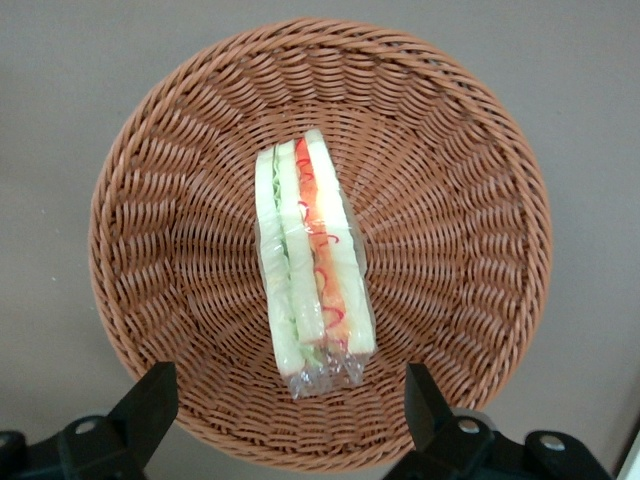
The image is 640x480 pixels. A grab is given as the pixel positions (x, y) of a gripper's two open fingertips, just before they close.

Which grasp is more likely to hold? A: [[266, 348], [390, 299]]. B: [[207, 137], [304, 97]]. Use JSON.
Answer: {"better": "A", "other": "misses"}

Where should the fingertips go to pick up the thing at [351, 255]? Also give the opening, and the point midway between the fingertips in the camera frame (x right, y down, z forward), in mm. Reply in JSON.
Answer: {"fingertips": [[230, 292], [400, 256]], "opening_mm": 90, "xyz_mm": [-4, 15, 200]}

